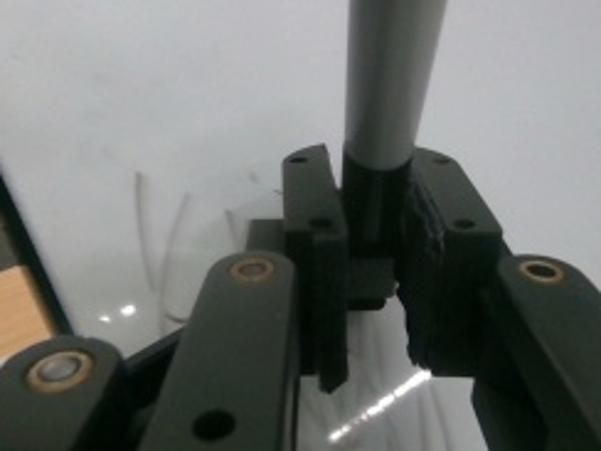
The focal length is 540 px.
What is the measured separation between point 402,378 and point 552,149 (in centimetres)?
8.8

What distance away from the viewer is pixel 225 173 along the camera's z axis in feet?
0.385

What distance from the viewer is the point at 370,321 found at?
0.110m

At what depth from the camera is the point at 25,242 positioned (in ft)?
0.332

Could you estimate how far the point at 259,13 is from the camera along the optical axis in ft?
0.430

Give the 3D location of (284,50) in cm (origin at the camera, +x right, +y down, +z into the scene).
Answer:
(-0.4, -4.2, 13.1)

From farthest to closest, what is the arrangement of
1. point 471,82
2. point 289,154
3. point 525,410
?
point 471,82 → point 289,154 → point 525,410

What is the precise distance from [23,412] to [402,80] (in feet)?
0.212

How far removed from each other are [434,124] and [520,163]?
29 mm

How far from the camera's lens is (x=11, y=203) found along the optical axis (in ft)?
0.335

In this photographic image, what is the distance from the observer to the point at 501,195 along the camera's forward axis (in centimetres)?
14.3

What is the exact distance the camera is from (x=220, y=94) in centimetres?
12.2

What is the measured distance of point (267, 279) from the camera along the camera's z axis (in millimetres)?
77

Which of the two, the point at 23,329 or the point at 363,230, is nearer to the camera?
the point at 363,230

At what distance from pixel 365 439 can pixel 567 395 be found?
0.206ft

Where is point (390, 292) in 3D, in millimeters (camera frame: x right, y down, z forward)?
(18, 14, 108)

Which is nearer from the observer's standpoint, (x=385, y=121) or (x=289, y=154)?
(x=385, y=121)
